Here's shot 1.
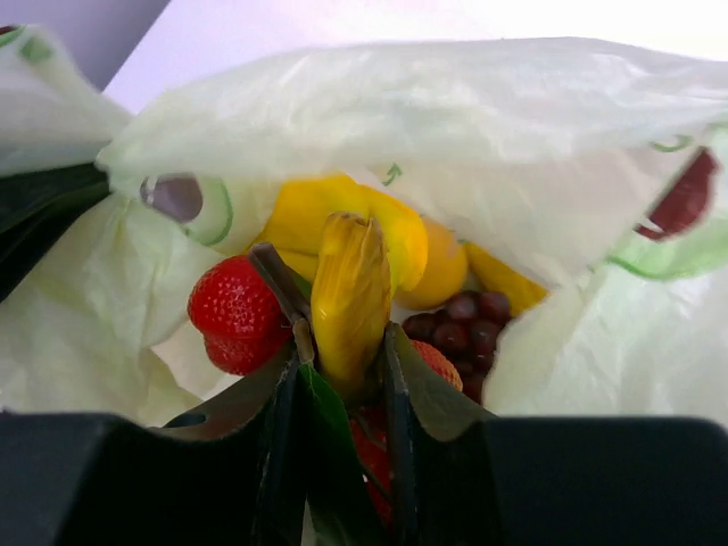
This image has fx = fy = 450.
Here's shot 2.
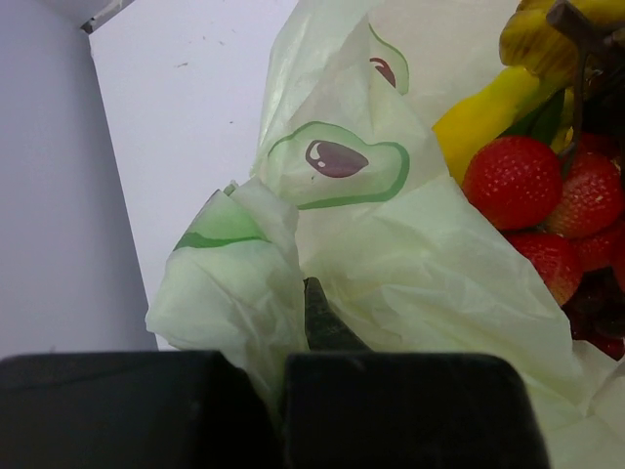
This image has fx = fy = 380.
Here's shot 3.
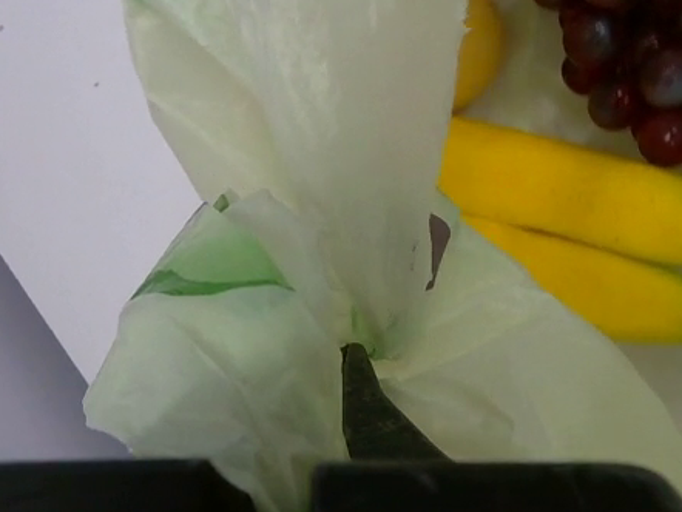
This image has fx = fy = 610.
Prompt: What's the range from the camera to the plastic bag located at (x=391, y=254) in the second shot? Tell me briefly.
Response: That's 0.130 m.

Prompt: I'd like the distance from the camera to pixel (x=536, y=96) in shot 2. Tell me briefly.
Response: Around 0.140 m.

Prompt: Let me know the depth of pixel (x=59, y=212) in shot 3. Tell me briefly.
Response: That's 0.441 m.

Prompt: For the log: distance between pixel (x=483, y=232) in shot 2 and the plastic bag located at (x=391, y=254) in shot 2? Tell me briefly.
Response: I'd say 0.031 m.

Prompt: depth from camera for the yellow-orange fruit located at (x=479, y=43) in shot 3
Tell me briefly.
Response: Maybe 0.254 m.

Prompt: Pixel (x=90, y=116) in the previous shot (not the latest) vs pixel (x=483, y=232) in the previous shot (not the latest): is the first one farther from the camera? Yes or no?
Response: Yes.

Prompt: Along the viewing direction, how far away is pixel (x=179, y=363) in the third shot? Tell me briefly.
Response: About 0.078 m.

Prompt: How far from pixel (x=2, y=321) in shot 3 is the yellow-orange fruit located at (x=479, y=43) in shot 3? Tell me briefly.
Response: About 0.418 m apart.

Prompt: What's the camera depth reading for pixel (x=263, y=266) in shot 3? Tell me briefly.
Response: 0.093 m from the camera.

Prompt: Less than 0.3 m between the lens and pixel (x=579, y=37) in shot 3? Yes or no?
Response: Yes.

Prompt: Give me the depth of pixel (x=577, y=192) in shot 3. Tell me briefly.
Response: 0.222 m or so.

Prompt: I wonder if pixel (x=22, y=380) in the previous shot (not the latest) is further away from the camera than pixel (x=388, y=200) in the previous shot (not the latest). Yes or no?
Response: No.

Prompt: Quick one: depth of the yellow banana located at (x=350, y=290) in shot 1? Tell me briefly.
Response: Its depth is about 0.107 m.

